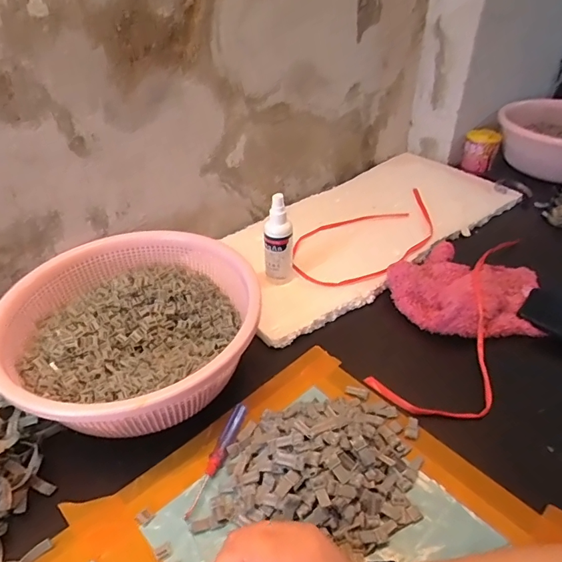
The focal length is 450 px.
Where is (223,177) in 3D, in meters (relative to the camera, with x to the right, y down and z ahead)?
(-0.085, -0.155, 0.676)

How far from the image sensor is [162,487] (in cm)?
42.6

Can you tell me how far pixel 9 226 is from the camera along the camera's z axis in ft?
1.66

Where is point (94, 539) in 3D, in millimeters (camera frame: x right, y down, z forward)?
(-160, 222, 389)

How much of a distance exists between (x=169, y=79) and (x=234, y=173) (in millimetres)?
169

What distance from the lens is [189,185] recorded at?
64.4 cm

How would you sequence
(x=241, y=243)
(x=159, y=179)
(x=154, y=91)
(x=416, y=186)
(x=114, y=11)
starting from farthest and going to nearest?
(x=416, y=186)
(x=241, y=243)
(x=159, y=179)
(x=154, y=91)
(x=114, y=11)

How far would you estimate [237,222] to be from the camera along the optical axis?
73.8 centimetres

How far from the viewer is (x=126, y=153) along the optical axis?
56.3 centimetres

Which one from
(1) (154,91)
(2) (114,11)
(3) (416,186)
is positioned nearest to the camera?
(2) (114,11)

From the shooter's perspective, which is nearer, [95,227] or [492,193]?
[95,227]

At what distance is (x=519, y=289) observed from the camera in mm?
596

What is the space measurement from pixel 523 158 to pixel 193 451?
2.208 ft

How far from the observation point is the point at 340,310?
1.946 ft

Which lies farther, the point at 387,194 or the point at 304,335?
the point at 387,194

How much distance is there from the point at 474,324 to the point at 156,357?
0.37 m

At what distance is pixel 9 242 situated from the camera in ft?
1.69

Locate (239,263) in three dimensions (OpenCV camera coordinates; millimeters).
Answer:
(-49, -21, 537)

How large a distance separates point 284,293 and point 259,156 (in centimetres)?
23.3

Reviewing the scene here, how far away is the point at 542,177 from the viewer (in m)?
0.73

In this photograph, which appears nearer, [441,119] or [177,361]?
[177,361]

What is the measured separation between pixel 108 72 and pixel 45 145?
4.21 inches

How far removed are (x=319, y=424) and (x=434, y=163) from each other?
0.56m
